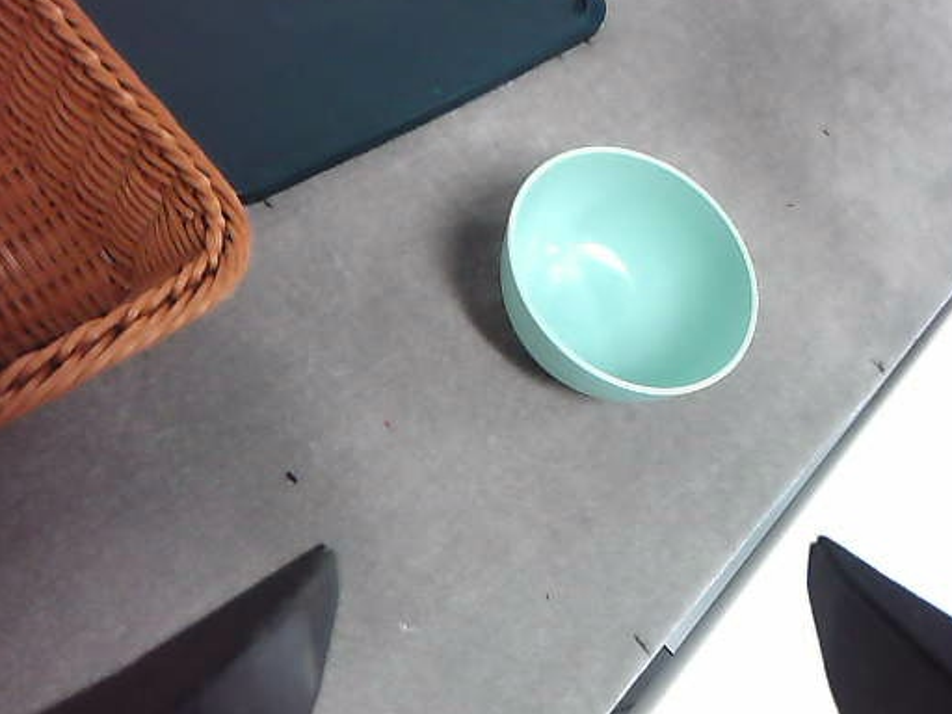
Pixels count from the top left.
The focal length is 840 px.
Question: Is the wicker basket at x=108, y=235 within a radius of 0.5 metres around the gripper fingertips? True or false?
Answer: true

Question: how far are the fingertips from the bowl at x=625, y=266? (Unit: metres) Round it.
Answer: roughly 0.31 metres

